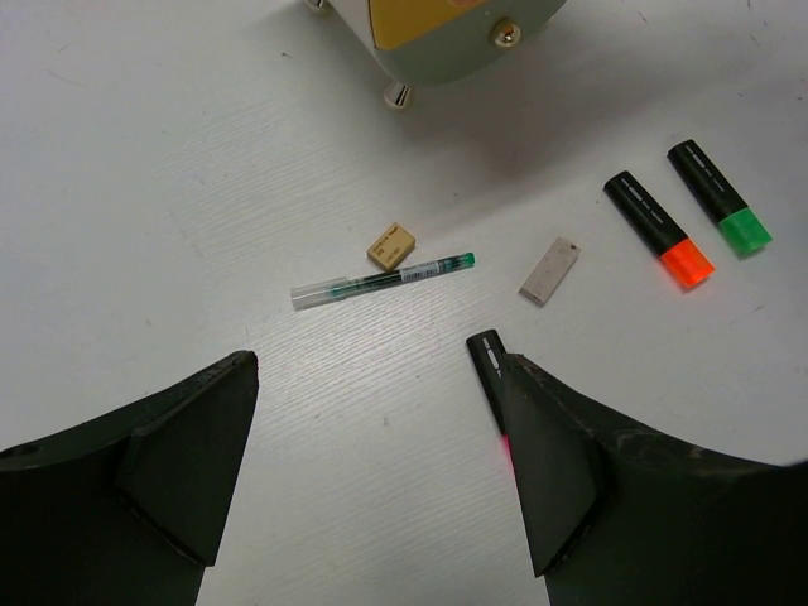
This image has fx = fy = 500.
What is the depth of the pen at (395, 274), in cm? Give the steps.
True size ≈ 14.2 cm
Opposite edges: (291, 300), (473, 256)
Size in pixels = √((473 - 291)² + (300 - 256)²) = 187 px
Depth = focal length × true size / size in pixels = 500 × 14.2 / 187 = 38.0 cm
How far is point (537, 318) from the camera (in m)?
0.375
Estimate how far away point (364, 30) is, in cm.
32.6
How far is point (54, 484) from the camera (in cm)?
6.2
